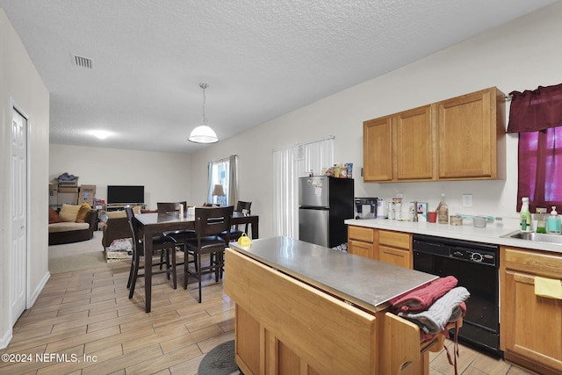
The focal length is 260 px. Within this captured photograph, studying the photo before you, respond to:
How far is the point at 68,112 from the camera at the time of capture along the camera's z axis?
478cm

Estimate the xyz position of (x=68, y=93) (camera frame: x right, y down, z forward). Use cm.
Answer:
(-312, -138, 383)

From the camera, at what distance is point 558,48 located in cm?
202

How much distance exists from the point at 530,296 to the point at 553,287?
0.15 metres

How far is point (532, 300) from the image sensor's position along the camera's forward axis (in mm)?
1688

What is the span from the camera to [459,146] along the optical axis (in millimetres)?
2311

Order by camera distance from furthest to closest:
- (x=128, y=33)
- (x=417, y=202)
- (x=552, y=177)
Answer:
(x=417, y=202), (x=128, y=33), (x=552, y=177)

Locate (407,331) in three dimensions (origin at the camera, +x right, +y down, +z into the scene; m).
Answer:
(0.40, 0.45, 0.81)

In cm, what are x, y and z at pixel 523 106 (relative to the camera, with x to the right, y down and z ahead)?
(197, -66, 212)

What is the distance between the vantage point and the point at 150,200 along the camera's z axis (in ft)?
30.2

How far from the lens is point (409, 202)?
9.64 feet

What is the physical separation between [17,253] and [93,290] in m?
1.02

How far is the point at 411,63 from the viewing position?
9.74ft

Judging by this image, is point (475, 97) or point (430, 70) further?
point (430, 70)

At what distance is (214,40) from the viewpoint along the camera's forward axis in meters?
2.50

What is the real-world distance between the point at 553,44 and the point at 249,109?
3.71 metres

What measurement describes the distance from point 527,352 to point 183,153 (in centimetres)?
990

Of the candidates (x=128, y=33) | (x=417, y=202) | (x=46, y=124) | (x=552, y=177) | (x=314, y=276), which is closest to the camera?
(x=314, y=276)

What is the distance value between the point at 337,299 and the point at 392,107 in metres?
2.78

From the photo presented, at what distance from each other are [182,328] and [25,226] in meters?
1.98

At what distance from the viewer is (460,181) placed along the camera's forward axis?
2529mm

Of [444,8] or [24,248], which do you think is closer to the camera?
[444,8]
